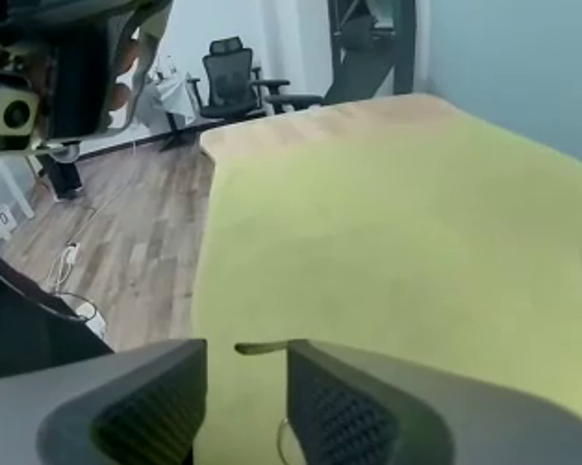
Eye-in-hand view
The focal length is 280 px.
> Can you tell me whether the surface at (x=4, y=182) or the surface at (x=247, y=256) is closer to the camera?
The surface at (x=247, y=256).
> what is distance of the surface at (x=67, y=169) to the camera
Give it in metres.
1.92 meters.
> distance from the surface at (x=4, y=182) to the surface at (x=67, y=169)? Give it in metres.
0.60 meters.
> Where along the depth axis is the surface at (x=228, y=112), counting from the camera? Give it in metres.
2.21 meters.
